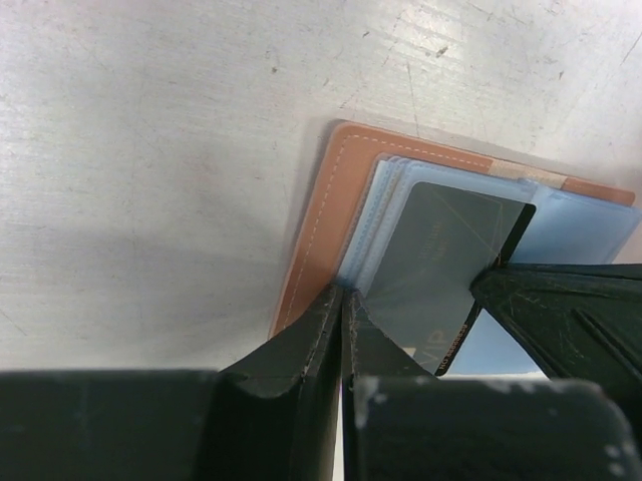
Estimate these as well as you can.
[INFO] d(the spot at pixel (229, 235), the spot at pixel (92, 159)) (centimeters): 4
[INFO] the spot at pixel (583, 202) z-depth (centimeters): 18
[INFO] depth to the spot at pixel (107, 342) (centimeters): 13
[INFO] closer: the spot at pixel (92, 159) or the spot at pixel (428, 106): spot at pixel (92, 159)
[INFO] range to the spot at pixel (272, 162) (centimeters): 13
[INFO] viewer distance to the spot at pixel (229, 235) (centimeters): 13
